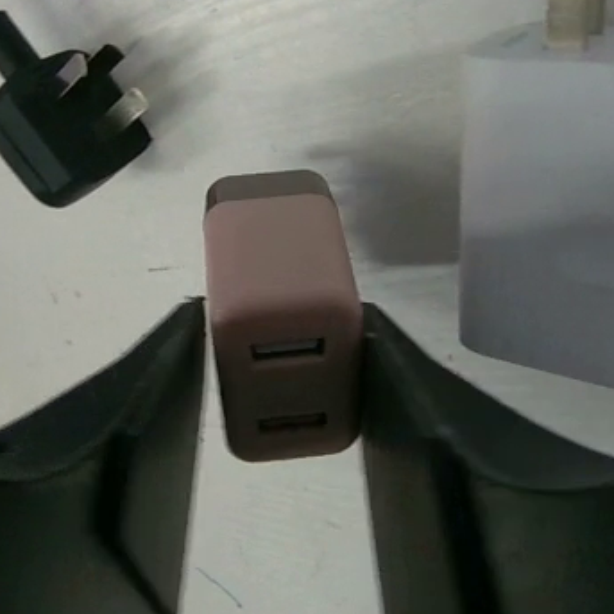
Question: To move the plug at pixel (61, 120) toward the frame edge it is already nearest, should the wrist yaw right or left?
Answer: right

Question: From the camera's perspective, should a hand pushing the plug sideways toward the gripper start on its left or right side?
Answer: left

